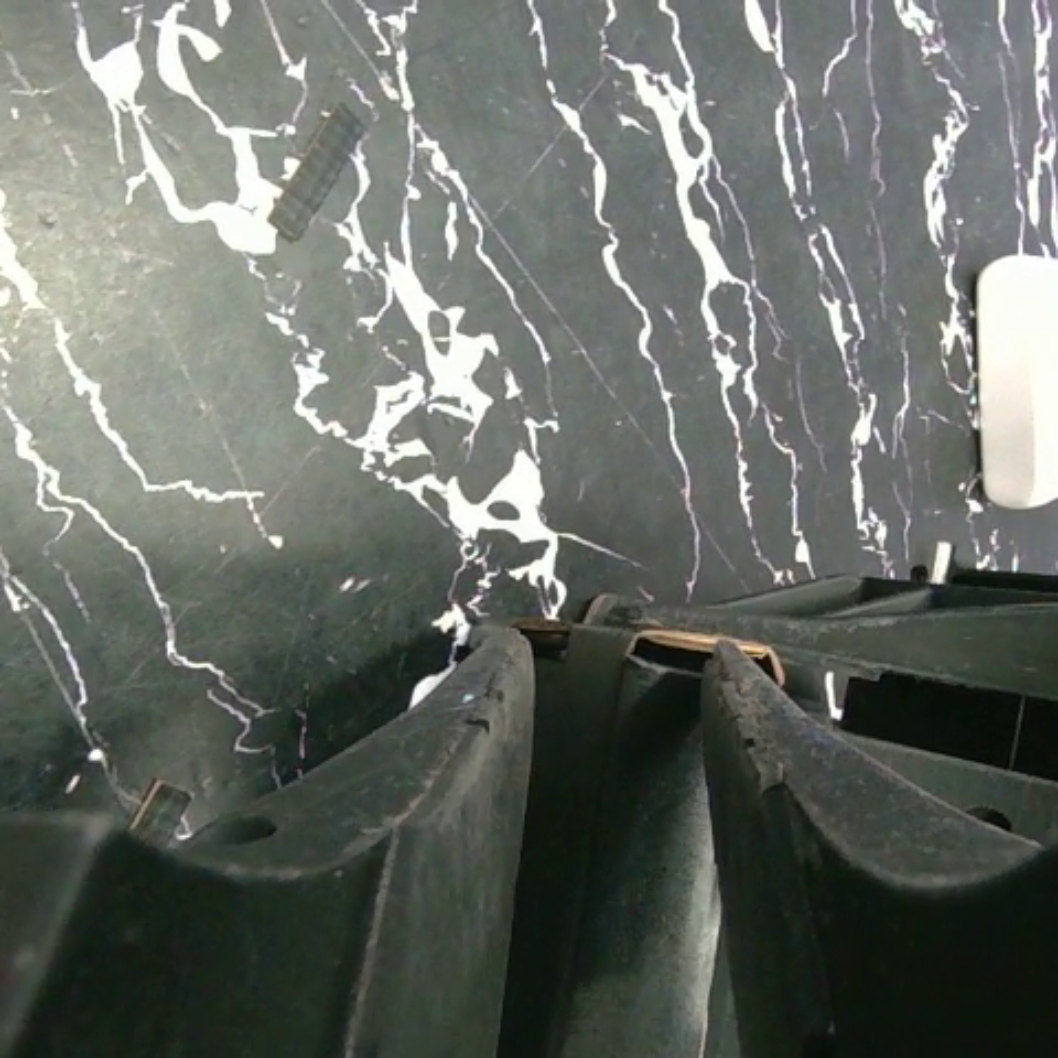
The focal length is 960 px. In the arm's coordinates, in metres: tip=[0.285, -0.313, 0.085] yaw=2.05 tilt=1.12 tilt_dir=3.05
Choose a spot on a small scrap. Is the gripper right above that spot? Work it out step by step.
Small scrap: pixel (336, 137)
Going straight down, the gripper lands at: (363, 619)
Gap right in the picture ≈ -0.008 m
Gap up in the picture ≈ 0.095 m
Picture right, in the arm's axes = (cos(yaw), sin(yaw)) = (cos(2.05), sin(2.05)) = (-0.461, 0.887)
Picture up, in the arm's axes = (-sin(yaw), cos(yaw)) = (-0.887, -0.461)
Move = gap right × picture right + gap up × picture up = -0.008 × (-0.461, 0.887) + 0.095 × (-0.887, -0.461) = (-0.081, -0.051) m
Target = tip + move = (0.285, -0.313) + (-0.081, -0.051) = (0.204, -0.364) m
Distance to move = √((-0.081)² + (-0.051)²) = 0.096 m
Lined up (within 0.02 m)? 0.096 ≥ 0.02, so no
